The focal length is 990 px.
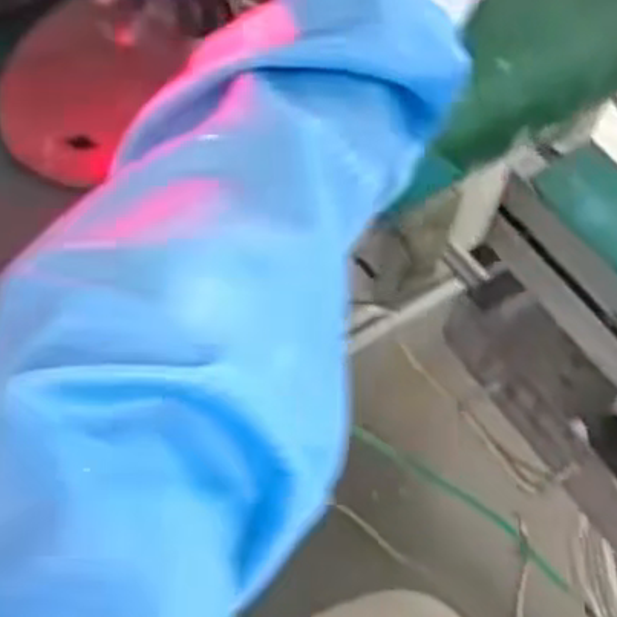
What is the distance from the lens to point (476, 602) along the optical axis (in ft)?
3.78

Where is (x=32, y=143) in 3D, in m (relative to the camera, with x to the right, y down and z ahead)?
(-0.132, -0.079, 0.461)

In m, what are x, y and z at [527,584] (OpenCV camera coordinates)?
(0.242, 0.305, 1.162)

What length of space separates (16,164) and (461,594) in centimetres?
85.6

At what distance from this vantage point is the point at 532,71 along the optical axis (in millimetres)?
549

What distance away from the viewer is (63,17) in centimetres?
49.8

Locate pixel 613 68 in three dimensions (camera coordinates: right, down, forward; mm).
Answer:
(174, -139, 581)

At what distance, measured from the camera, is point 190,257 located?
299mm

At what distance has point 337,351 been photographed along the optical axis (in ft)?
1.13

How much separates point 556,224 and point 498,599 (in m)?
0.79

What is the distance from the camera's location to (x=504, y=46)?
55.1cm

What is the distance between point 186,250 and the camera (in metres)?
0.30

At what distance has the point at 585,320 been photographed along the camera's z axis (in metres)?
0.48

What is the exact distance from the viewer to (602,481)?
50.8 cm
